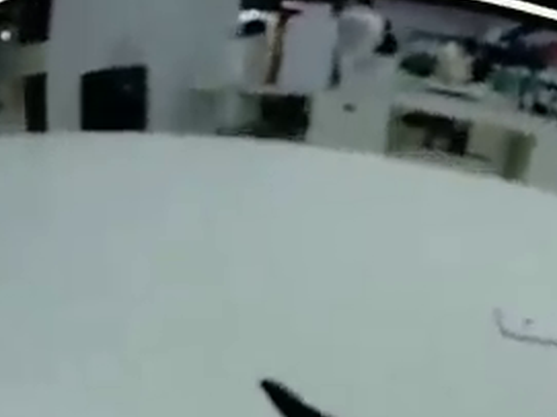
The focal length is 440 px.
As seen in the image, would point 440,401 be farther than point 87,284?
No

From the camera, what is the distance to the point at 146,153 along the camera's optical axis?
0.99 metres

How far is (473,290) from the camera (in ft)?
1.41

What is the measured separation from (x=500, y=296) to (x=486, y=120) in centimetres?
195.0

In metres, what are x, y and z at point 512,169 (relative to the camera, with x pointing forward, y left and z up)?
(2.363, -1.373, 0.286)

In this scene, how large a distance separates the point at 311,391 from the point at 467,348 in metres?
0.15

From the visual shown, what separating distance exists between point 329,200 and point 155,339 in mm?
393

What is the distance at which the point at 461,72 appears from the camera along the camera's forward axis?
515.0cm

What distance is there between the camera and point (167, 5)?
2497 mm

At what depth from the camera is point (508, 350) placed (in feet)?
1.08

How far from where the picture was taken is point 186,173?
81.9cm

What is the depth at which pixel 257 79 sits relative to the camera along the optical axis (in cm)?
240.2

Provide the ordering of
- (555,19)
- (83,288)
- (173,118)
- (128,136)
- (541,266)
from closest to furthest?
(83,288), (541,266), (128,136), (173,118), (555,19)

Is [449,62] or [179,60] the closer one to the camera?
[179,60]

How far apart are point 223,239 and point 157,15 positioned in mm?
2404

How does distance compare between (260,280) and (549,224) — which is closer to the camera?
(260,280)

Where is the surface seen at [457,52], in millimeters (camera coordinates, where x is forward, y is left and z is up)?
(5120, -2135, 2129)

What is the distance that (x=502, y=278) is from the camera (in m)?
0.46

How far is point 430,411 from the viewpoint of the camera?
0.884 feet

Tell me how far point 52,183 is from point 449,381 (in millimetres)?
816

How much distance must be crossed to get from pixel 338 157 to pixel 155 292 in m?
0.61

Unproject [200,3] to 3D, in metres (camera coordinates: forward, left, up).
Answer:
(2.696, 0.599, 1.382)

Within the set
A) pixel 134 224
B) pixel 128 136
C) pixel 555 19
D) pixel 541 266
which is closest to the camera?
pixel 541 266
